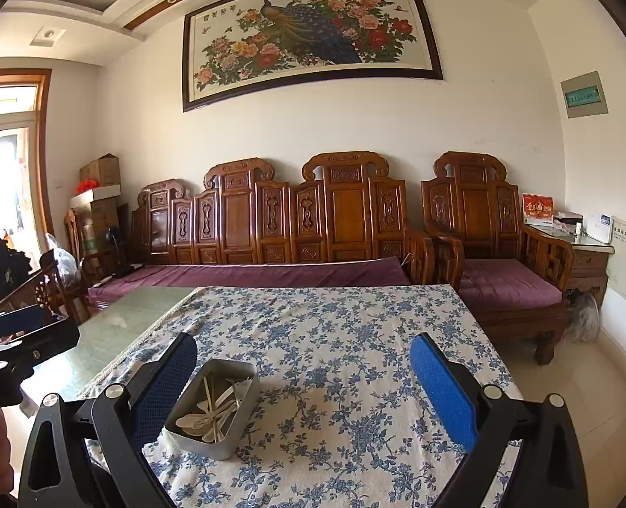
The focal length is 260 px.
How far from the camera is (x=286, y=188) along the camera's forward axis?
1597 millimetres

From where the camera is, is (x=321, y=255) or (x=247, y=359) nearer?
(x=247, y=359)

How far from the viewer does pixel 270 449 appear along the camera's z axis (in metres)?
0.336

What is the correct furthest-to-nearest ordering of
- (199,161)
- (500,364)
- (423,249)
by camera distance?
1. (199,161)
2. (423,249)
3. (500,364)

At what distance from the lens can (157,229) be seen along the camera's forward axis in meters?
1.813

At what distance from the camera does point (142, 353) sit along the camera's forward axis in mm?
579

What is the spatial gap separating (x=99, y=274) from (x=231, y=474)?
6.266 ft

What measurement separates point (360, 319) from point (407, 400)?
0.314m

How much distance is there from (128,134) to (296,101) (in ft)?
4.967

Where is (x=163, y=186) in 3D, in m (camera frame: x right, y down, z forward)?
(-1.142, -0.529, 1.755)

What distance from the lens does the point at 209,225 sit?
1.711 m

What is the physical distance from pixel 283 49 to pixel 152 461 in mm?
2039

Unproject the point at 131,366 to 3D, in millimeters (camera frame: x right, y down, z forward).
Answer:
(-472, 290, 519)

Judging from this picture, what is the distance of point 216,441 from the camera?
0.320 meters

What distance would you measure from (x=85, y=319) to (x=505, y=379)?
7.766ft

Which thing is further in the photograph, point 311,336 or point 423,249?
point 423,249

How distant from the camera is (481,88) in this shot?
3.994ft

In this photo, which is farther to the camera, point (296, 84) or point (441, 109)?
point (296, 84)

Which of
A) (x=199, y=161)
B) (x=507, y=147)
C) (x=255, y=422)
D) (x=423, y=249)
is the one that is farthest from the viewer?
(x=199, y=161)

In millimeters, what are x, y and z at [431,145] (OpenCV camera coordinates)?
(732, -670, 1415)

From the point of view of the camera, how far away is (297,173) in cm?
161.5

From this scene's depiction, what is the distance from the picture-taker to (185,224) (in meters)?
1.752

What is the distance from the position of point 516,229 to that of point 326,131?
4.470ft
